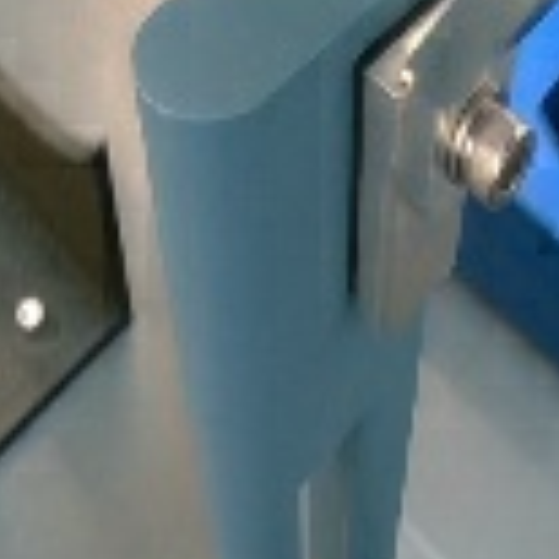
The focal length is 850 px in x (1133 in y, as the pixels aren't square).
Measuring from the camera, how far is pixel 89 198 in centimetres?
29.9

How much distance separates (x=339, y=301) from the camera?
0.148 m

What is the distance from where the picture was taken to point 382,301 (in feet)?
0.478

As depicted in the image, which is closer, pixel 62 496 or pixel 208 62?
pixel 208 62

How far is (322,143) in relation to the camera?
125 millimetres

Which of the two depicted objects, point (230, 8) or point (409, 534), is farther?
point (409, 534)

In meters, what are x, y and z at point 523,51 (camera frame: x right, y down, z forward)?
(0.098, -0.068, 0.345)

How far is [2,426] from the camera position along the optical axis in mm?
311

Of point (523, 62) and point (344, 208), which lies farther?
point (523, 62)

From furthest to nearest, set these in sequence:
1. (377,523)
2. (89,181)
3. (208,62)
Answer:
(89,181)
(377,523)
(208,62)

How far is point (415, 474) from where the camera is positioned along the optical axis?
1.023 feet

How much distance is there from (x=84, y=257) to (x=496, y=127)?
23.9 cm

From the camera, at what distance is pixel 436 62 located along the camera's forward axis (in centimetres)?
11.7

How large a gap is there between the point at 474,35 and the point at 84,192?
0.209m

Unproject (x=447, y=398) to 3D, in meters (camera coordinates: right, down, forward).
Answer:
(0.066, 0.035, 0.327)

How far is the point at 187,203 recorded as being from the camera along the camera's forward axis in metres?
0.119

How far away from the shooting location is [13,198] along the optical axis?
35.8 centimetres

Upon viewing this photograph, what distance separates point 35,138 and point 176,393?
8.7 cm

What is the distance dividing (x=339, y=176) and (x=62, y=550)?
20.4cm

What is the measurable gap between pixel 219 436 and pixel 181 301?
1.03 inches

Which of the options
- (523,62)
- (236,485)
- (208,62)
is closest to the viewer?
(208,62)

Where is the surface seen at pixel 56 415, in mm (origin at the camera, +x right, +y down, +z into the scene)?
(-84, 39, 321)

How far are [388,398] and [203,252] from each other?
72 millimetres
